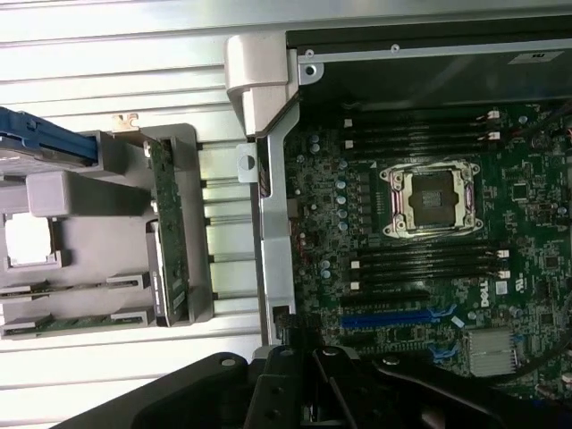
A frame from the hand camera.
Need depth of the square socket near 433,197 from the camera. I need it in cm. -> From the viewpoint of this photo, the square socket near 433,197 is 35.0 cm away.
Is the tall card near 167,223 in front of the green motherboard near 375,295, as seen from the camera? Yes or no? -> yes
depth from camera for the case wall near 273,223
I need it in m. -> The z-distance from the camera to the case wall near 273,223 is 0.210 m.
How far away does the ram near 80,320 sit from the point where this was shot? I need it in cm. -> In this image, the depth of the ram near 80,320 is roughly 35.3 cm.
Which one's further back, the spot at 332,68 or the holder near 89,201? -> Seen from the camera, of the spot at 332,68 and the holder near 89,201 the further one is the holder near 89,201.
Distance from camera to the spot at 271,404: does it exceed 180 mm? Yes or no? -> no
